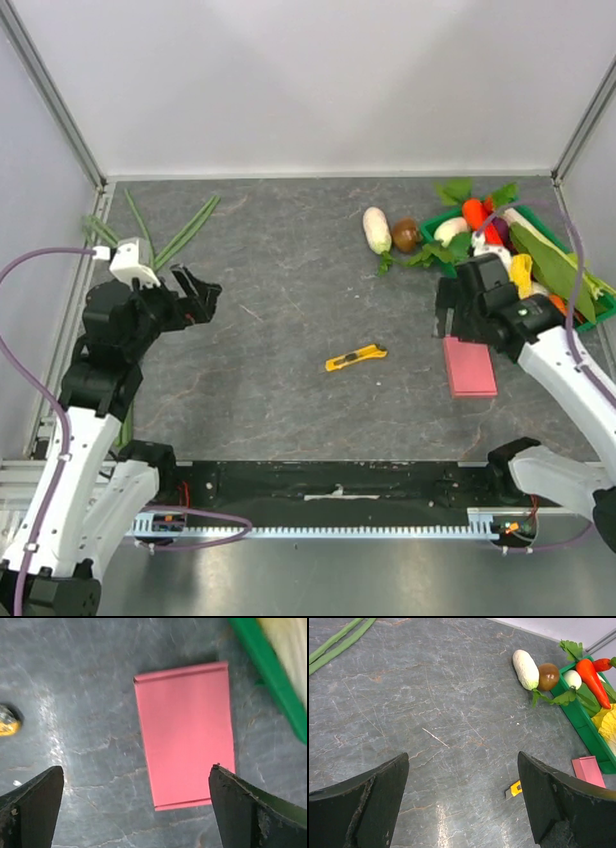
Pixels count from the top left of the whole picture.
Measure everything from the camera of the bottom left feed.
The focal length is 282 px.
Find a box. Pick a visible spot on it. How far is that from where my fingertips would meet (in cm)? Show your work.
Where the fingertips would meet: pixel (135, 773), depth ≈ 14.9 cm
Box: pixel (184, 735), depth ≈ 25.2 cm
Forward = object depth - fingertip depth = 25.2 - 14.9 = 10.3 cm
Right of the fingertips ≈ 4.2 cm
Down from the fingertips ≈ -2.1 cm
Distance = sqrt(forward^2 + right^2 + down^2) = sqrt(10.3^2 + 4.2^2 + (-2.1)^2) = 11.3 cm
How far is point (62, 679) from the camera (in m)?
0.27
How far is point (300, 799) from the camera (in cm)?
29.4
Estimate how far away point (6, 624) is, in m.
0.26
